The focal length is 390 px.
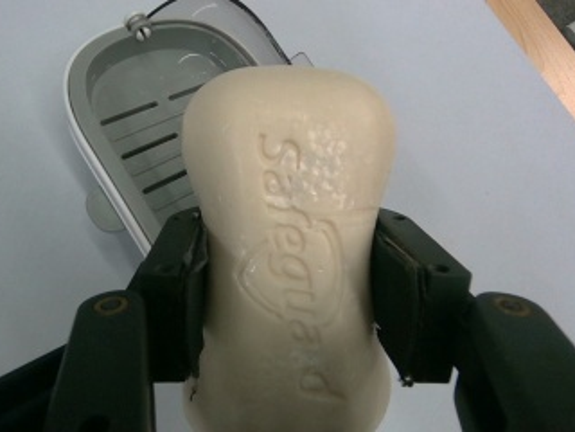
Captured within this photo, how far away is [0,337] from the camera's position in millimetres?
163

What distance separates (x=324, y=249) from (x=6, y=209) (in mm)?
166

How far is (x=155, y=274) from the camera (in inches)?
2.72

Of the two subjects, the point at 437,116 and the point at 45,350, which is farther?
the point at 437,116

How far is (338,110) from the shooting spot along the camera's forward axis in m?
0.083

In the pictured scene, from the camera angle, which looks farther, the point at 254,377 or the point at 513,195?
the point at 513,195

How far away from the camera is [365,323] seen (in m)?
0.089

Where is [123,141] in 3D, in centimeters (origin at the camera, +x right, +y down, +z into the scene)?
(-6.6, -3.0, 15.1)

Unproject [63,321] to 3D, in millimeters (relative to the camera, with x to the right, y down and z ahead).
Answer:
(-103, 48, 171)

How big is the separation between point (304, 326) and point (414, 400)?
0.502 ft

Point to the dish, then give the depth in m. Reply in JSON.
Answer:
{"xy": [133, 116], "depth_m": 0.156}

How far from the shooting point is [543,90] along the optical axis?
0.853ft

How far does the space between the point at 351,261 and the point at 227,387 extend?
38 mm

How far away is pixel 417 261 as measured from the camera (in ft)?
0.256

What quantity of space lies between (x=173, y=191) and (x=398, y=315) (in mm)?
103

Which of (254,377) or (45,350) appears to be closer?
(254,377)

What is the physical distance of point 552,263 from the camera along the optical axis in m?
0.237

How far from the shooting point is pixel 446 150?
0.235 metres
